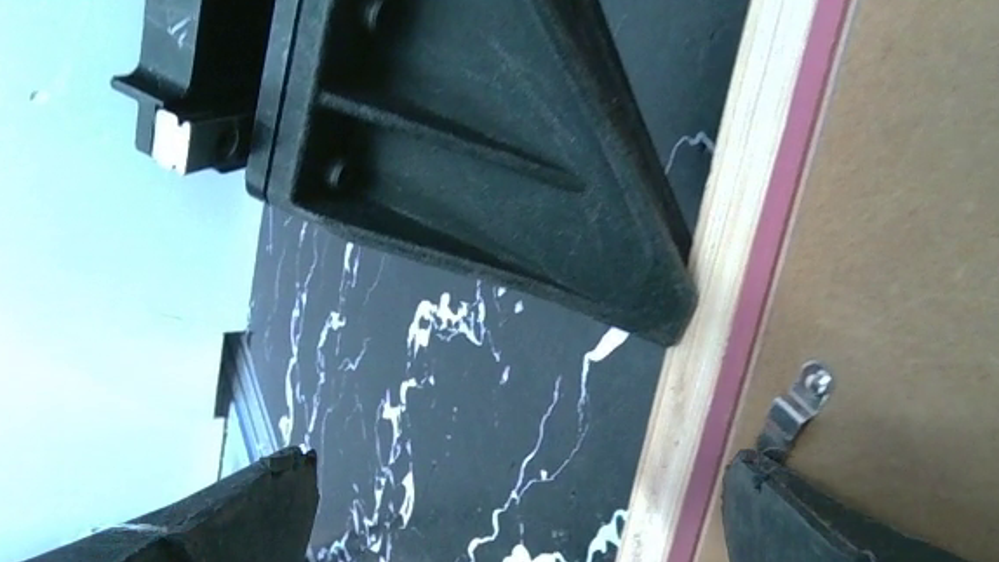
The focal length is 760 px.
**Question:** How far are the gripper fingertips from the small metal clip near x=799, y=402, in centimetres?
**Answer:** 6 cm

